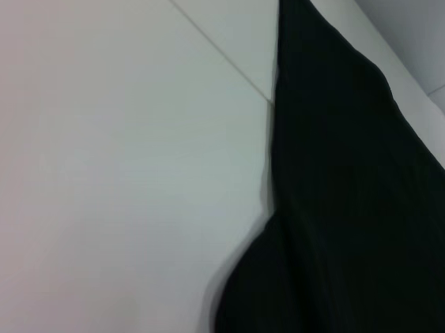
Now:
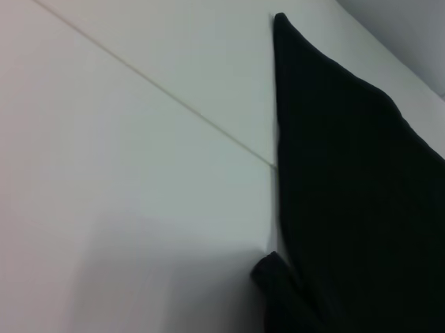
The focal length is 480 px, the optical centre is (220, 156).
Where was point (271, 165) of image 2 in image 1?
[268, 100]
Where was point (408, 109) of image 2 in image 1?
[398, 95]
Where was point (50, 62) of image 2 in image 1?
out of view
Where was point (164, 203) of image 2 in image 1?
[160, 98]
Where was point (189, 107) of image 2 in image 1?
[192, 21]
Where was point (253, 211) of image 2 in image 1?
[247, 134]
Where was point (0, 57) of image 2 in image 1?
out of view
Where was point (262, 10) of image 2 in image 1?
out of view
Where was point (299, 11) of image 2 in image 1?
out of view
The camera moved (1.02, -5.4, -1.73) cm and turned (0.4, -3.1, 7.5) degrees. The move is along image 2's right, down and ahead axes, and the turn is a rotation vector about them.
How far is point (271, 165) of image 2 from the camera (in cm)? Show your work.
Same point in image 1: (268, 100)
Lens distortion: small
Corrected for the turn = (268, 100) rotated by (-0.4, 3.1, -7.5) degrees = (287, 96)
Parallax in y = 96 − 165 = -69 px
Pixels from centre = 96 − 156 = -60 px
Depth = (focal length × move down − pixels from centre × move ahead) ÷ parallax = (480 × (-5.4) − (-60) × (-1.73)) ÷ (-69) = (-2592 − 103.8) ÷ (-69) = -2695.8 ÷ (-69) = 39.1 cm
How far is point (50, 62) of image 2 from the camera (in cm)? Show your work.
Same point in image 1: out of view, so can't triangulate
Depth by eye ≈ 28.7 cm
